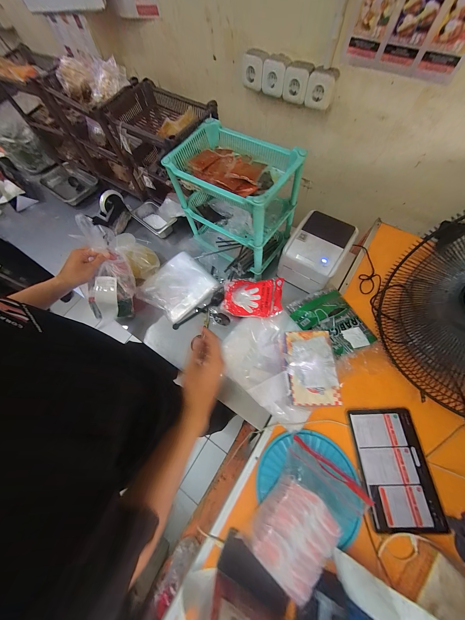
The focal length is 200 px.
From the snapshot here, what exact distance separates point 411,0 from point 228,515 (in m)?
1.260

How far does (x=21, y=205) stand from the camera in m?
0.903

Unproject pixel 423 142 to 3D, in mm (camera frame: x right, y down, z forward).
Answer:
(593, -521, 622)

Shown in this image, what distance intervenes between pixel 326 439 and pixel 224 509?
1.038 feet

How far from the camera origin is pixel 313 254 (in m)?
0.596

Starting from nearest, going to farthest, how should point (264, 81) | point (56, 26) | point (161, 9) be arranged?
point (264, 81), point (161, 9), point (56, 26)

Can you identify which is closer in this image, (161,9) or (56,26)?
(161,9)

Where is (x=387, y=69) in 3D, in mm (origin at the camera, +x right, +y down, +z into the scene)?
(416, -644, 536)

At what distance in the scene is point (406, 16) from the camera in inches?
17.93

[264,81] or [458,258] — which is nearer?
[458,258]

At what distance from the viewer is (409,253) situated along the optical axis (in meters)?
0.575

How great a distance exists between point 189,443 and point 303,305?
465 millimetres

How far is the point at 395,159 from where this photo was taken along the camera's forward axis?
0.697 m

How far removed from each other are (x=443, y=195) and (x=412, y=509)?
92.2 cm

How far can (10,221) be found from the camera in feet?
2.962

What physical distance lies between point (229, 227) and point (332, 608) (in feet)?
2.855

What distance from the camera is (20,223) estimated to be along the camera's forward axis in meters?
0.914

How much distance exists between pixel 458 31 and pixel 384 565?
119.1 cm

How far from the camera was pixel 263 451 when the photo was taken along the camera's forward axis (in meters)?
0.538

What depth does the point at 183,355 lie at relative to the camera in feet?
2.147

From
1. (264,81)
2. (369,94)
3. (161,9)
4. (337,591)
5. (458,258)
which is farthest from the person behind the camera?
(161,9)

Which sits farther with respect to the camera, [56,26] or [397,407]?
[56,26]

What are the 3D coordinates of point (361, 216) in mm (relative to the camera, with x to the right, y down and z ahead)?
(565, -413, 880)
